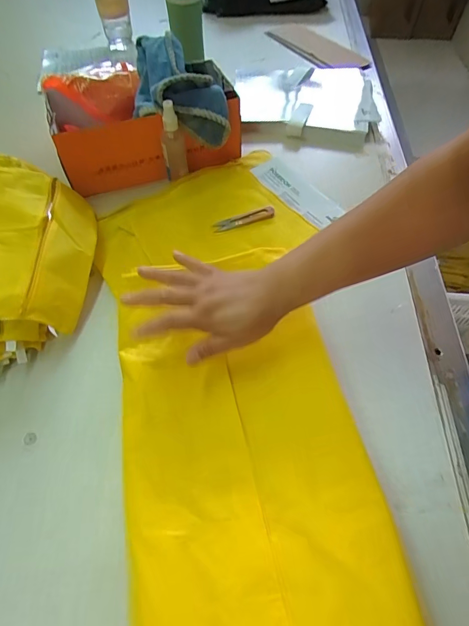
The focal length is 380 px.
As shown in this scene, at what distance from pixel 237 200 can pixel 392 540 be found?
0.509 meters

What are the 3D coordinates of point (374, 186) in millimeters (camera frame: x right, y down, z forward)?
(269, -242, 735)

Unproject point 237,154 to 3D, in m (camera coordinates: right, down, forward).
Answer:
(0.005, -0.289, 0.696)

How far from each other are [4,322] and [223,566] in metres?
0.352

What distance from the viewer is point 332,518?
0.317 metres

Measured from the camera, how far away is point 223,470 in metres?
0.348

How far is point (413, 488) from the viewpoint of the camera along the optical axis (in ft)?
1.309

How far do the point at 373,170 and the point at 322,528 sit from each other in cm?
64.2

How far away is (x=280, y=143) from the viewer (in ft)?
2.535

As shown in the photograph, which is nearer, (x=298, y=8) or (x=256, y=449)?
(x=256, y=449)

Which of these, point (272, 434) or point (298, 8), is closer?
point (272, 434)

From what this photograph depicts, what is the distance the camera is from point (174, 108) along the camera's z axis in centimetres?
57.8

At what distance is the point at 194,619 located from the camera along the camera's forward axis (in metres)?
0.288

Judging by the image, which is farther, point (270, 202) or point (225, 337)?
point (270, 202)

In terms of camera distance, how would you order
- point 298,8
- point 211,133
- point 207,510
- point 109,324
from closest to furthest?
point 207,510
point 109,324
point 211,133
point 298,8

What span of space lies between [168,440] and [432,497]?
277 mm

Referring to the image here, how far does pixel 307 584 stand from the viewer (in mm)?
293

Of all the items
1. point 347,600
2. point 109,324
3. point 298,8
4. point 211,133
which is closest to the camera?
point 347,600

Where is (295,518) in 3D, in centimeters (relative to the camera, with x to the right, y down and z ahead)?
(5.1, 17.2, 32.0)

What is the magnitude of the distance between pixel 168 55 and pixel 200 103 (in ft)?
0.414

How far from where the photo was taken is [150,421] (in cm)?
38.0

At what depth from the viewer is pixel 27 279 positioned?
471 millimetres

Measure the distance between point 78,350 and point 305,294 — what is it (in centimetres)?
31.2
